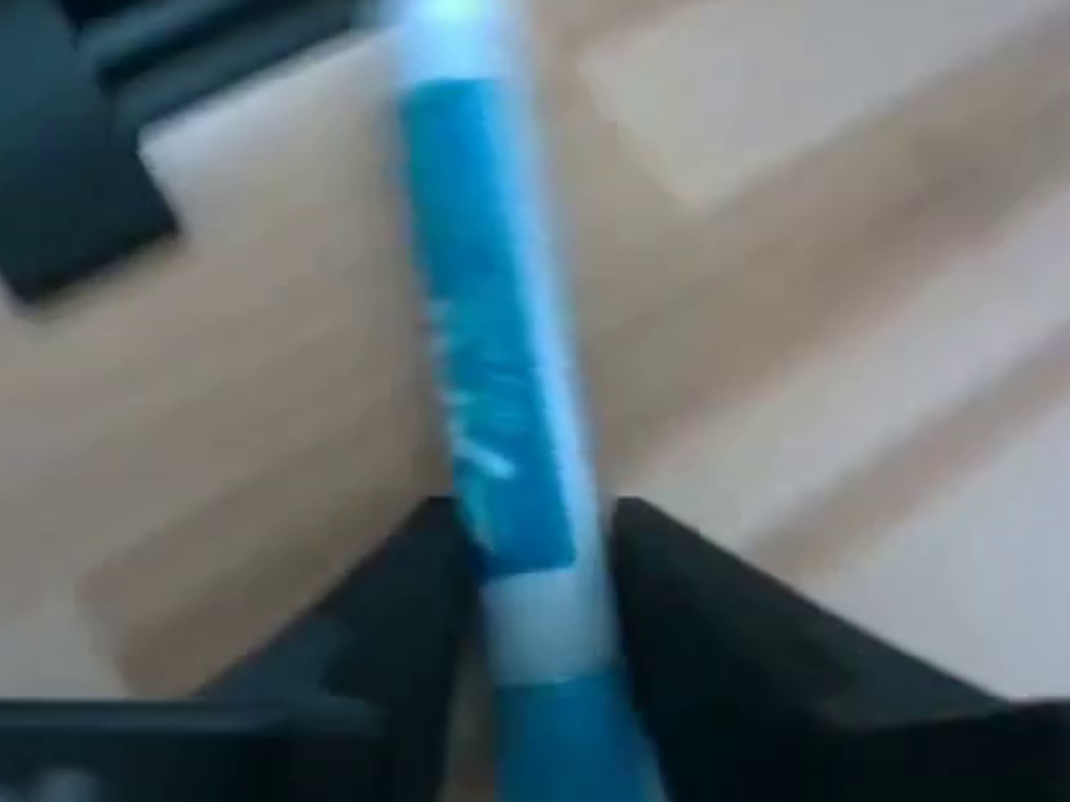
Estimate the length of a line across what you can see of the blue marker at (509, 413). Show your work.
Actual size ≈ 1.5 cm
Edges: (446, 423), (578, 403)
Size in pixels = sqrt((578 - 446)^2 + (423 - 403)^2) = 134 px
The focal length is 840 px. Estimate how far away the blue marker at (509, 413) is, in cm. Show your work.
Depth = focal length * actual size / size in pixels = 840 * 1.5 / 134 = 9.4 cm
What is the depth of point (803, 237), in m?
0.114
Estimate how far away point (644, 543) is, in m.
0.091
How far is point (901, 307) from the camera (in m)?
0.113
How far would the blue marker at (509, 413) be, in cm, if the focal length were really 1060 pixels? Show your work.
Depth = focal length * actual size / size in pixels = 1060 * 1.5 / 134 = 11.9 cm
